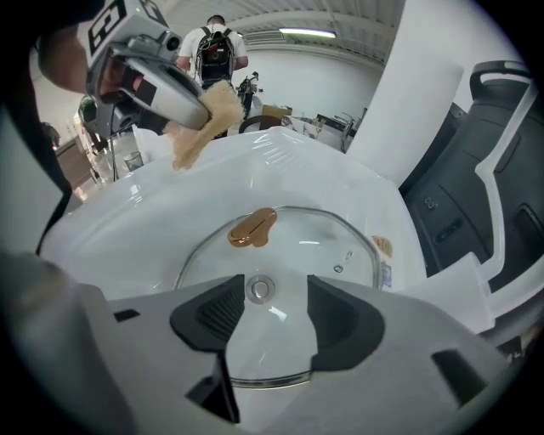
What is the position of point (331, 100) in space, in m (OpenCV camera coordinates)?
(1.519, -3.024, 2.627)

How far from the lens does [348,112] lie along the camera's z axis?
2.59 meters

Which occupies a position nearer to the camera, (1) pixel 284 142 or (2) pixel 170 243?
(2) pixel 170 243

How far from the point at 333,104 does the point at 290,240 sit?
13.524 ft

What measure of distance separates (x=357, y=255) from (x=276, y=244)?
0.16m

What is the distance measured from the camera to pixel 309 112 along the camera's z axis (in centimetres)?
311.2

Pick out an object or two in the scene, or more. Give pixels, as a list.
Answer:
- glass lid (314,241)

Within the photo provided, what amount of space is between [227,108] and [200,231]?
0.845 feet

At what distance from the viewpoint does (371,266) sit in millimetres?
134

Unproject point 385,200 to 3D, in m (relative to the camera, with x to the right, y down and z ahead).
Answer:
(0.286, -0.032, 0.268)

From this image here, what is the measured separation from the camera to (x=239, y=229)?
14.9 cm

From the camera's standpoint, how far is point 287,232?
10.89 inches

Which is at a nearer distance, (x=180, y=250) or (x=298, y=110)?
(x=180, y=250)

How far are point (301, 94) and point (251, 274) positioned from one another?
176.49 inches

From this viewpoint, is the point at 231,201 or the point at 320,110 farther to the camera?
the point at 320,110

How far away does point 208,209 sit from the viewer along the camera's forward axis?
0.29 m

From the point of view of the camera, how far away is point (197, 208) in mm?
280

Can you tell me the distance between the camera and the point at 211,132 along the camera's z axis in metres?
0.09
